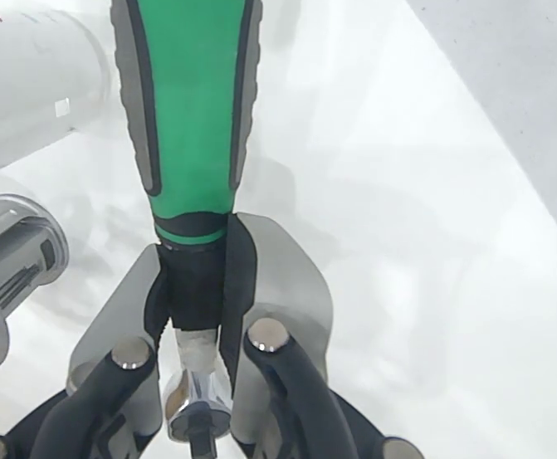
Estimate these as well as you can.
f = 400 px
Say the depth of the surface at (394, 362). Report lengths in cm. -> around 17.5 cm
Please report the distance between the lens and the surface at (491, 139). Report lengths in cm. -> around 12.9 cm
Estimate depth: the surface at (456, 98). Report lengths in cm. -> around 12.4 cm
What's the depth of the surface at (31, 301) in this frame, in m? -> around 0.179 m
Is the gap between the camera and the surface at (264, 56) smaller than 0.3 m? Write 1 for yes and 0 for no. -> 1
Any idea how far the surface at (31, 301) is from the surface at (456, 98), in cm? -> around 19.6 cm
